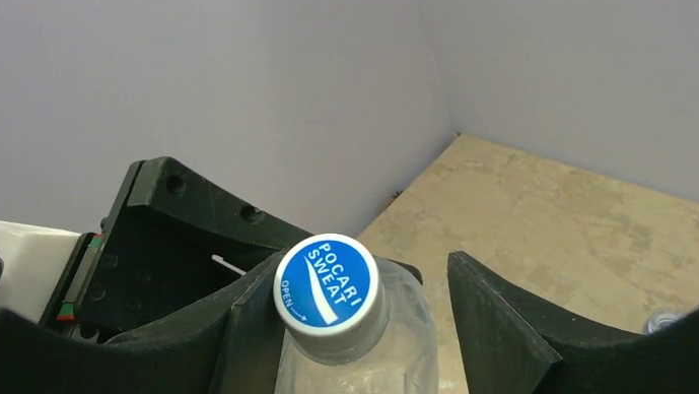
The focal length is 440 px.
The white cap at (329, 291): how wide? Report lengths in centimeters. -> About 2.8 cm.
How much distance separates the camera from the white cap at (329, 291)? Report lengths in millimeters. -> About 118 mm.
